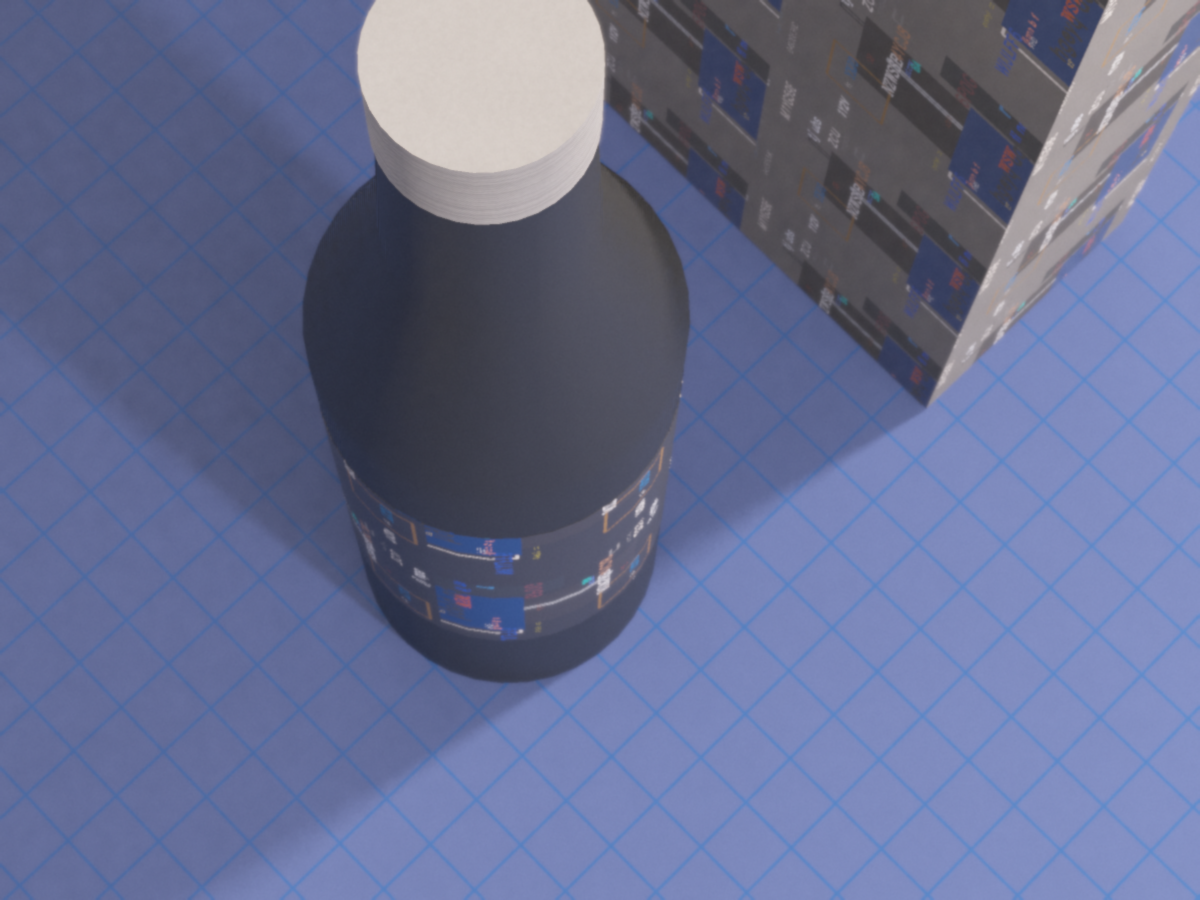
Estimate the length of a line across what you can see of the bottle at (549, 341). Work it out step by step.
True span ≈ 5.8 cm
Edge pixels: (304, 341), (687, 341)
Span in the image = 687 - 304 = 383 px
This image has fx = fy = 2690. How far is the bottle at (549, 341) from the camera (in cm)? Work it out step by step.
Depth = focal length * true span / span in the image = 2690 * 5.8 / 383 = 40.7 cm
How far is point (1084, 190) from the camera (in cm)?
49.2
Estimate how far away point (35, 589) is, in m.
0.543
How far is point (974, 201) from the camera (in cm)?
46.0
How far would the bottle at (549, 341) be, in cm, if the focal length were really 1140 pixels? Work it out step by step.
Depth = focal length * true span / span in the image = 1140 * 5.8 / 383 = 17.3 cm
